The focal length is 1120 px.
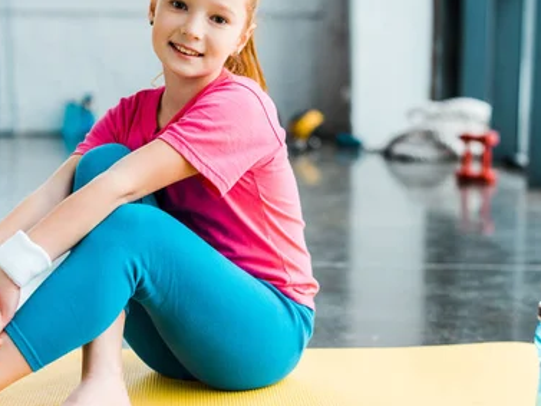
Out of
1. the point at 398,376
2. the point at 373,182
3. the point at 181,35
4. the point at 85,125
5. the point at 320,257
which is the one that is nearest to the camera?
the point at 181,35

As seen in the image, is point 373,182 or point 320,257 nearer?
point 320,257

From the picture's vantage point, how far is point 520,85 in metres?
5.50

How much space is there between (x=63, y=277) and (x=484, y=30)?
15.8 feet

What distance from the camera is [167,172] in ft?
5.20

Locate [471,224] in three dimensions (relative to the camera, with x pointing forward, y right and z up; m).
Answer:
(3.78, 0.68, -0.07)

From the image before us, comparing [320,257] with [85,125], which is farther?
[85,125]

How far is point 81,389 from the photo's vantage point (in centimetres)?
164

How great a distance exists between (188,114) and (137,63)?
17.8 feet

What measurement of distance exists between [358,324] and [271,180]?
77 cm

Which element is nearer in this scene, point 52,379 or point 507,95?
point 52,379

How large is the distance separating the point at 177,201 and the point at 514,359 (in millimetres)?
762

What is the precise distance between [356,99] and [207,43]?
4.66 meters

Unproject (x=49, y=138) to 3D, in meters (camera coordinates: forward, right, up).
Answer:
(6.69, -1.33, 0.39)

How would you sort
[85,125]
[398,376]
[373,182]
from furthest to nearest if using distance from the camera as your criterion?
[85,125] > [373,182] > [398,376]

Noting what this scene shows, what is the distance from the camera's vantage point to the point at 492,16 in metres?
5.52

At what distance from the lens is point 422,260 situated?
317 cm

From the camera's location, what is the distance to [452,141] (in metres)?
5.59

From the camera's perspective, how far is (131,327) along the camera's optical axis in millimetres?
1823

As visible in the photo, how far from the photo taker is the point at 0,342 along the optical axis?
1.50 metres

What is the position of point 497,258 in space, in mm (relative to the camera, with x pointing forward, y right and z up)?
(3197, 646, -160)

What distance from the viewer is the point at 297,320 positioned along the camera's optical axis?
5.82ft

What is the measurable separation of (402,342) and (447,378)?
12.3 inches
